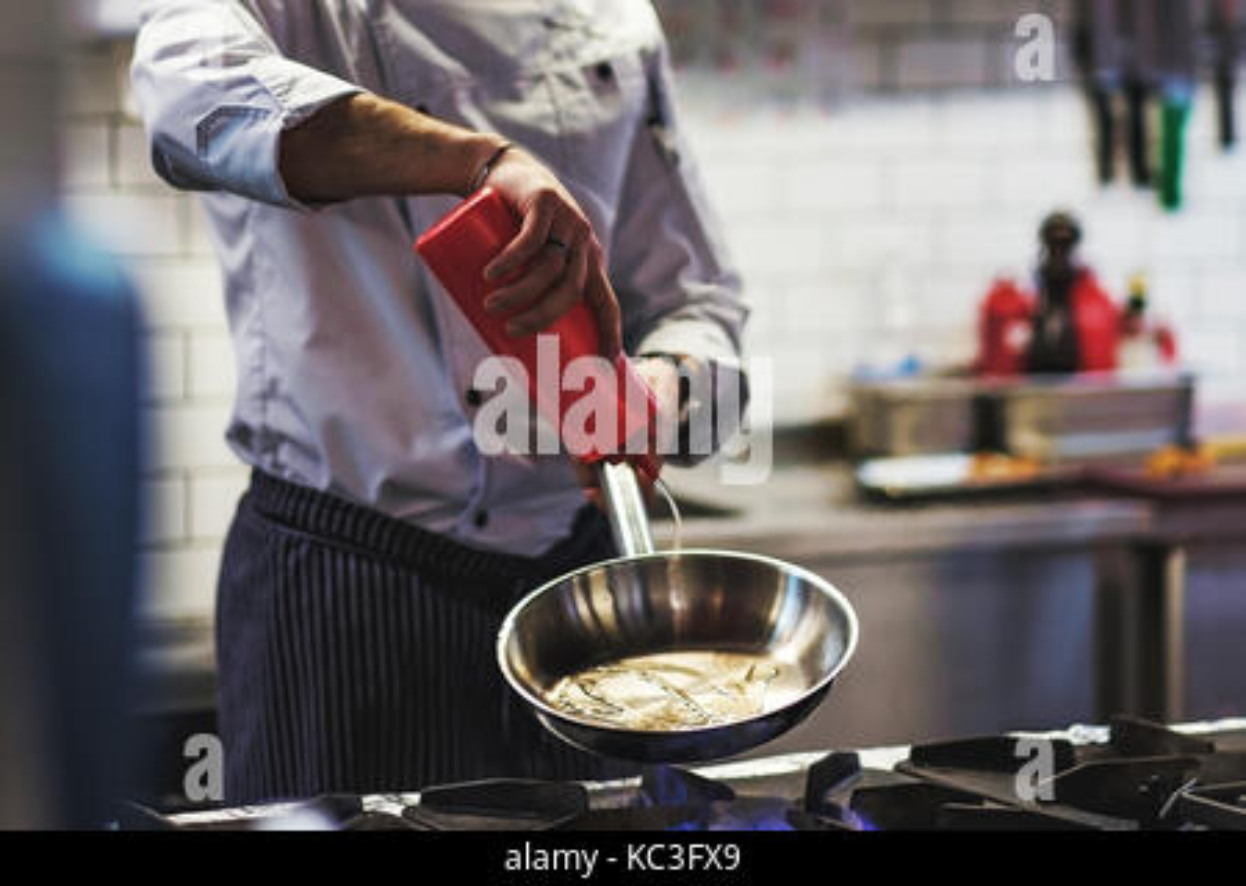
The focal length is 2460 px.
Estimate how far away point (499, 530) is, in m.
1.945
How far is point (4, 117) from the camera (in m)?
0.956
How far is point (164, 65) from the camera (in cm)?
168.8
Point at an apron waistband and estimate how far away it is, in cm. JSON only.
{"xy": [422, 541], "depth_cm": 191.7}
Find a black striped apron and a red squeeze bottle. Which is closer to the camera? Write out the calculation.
Black striped apron: pixel (372, 652), depth ≈ 190.3 cm
Red squeeze bottle: pixel (571, 333), depth ≈ 162.9 cm
Comparison: 162.9 < 190.3
Answer: red squeeze bottle
